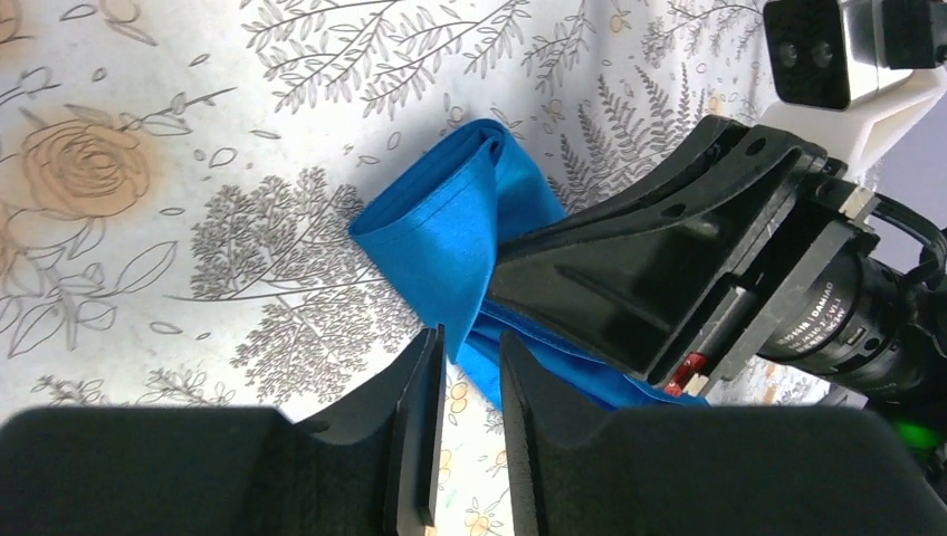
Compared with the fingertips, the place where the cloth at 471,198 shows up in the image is higher.
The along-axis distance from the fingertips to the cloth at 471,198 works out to 47 mm.
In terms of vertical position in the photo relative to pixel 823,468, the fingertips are further up.
